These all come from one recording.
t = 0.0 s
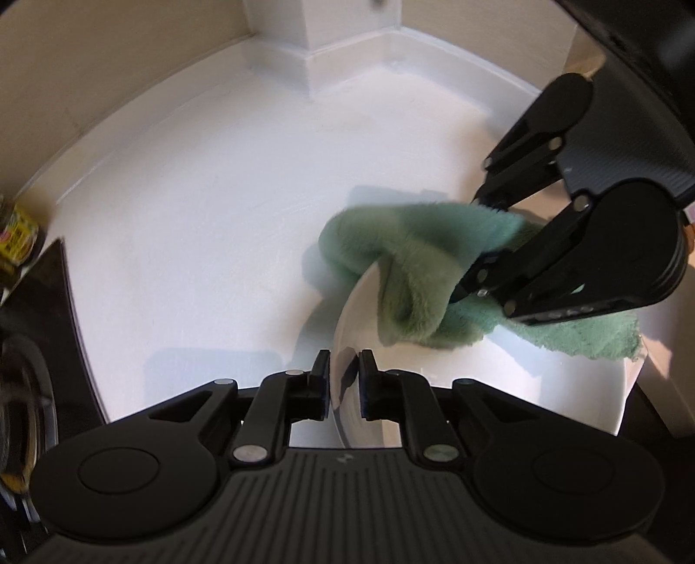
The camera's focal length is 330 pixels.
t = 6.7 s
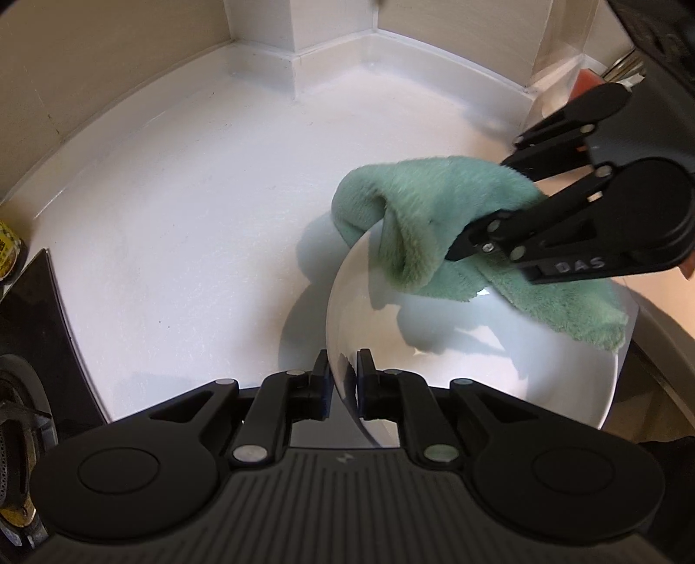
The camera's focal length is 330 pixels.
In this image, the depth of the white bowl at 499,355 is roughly 206 mm.
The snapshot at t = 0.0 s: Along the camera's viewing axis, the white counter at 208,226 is 243 mm out.
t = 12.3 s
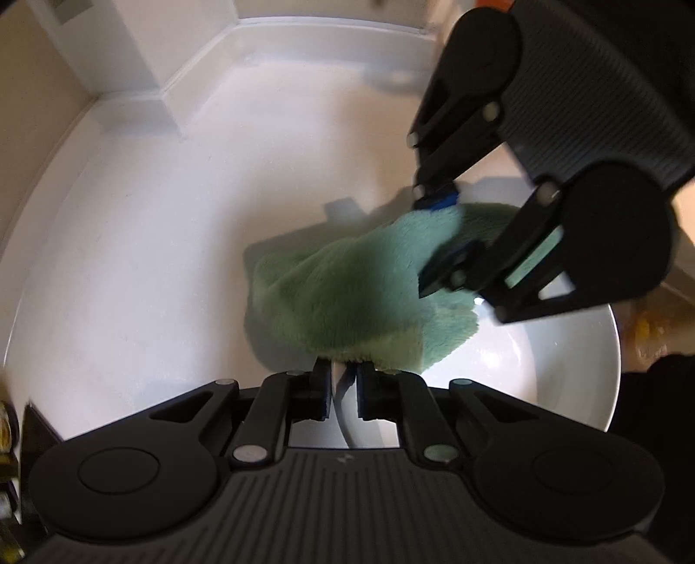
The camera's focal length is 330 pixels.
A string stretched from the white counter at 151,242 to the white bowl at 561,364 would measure 342 mm.
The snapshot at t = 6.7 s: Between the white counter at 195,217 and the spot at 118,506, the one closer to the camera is the spot at 118,506.
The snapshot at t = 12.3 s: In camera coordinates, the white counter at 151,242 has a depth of 249 mm.
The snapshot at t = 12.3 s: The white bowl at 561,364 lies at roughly 190 mm from the camera.
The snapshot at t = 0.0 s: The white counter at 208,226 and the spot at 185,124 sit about 179 mm from each other.
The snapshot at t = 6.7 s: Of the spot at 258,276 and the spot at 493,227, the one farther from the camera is the spot at 258,276.
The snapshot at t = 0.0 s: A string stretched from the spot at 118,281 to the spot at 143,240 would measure 42 mm.
